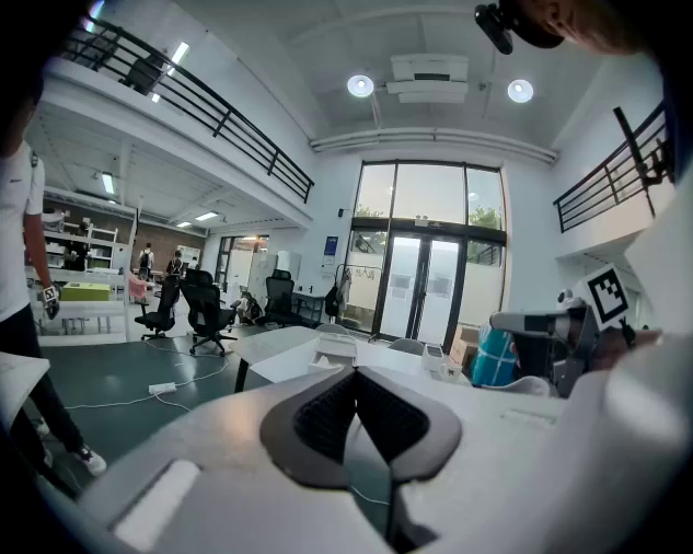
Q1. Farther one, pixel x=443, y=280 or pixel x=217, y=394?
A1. pixel x=443, y=280

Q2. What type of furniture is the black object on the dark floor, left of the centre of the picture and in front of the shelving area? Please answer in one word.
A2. Chair

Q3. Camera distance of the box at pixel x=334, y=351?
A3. approx. 0.67 metres

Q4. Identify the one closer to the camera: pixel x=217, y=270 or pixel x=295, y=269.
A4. pixel x=295, y=269

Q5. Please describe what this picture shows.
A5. The picture shows a wide-angle view past a dark two-fingered gripper into a bright, high-ceilinged workspace with white tables, office chairs, people and tall glass doors.

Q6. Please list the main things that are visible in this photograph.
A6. Visible are a gripper, white tables, black office chairs, several people, glass doors, ceiling lights, balcony railings and a square black-and-white marker.

